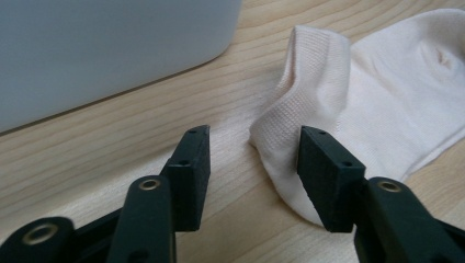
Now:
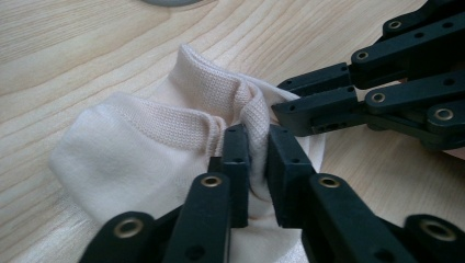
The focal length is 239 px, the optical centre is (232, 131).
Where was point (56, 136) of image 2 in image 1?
[269, 57]
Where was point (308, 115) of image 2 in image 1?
moved
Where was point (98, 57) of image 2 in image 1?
[289, 16]
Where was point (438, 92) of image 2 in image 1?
out of view
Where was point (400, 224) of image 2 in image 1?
out of view
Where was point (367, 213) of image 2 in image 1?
on the gripper
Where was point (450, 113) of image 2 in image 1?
out of view
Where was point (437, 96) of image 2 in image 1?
out of view
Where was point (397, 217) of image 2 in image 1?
out of view
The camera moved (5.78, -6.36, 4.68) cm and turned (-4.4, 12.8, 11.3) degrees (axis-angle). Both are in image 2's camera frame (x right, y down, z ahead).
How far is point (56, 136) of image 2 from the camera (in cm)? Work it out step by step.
In image 1: (269, 57)
Lens distortion: small
Without the rotation = (269, 57) rotated by (4.4, -12.8, -11.3) degrees = (198, 36)
Shift in x = 198 − 56 = 142 px
Pixels from centre = 198 − 232 = -34 px
Depth = (focal length × move right − pixels from centre × move ahead) ÷ shift = (239 × 5.78 − (-34) × 4.68) ÷ 142 = (1381.42 − (-159.12)) ÷ 142 = 1540.54 ÷ 142 = 10.8 cm
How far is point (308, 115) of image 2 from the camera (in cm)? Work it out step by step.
In image 1: it moved, so can't triangulate
Depth by eye ≈ 10.5 cm
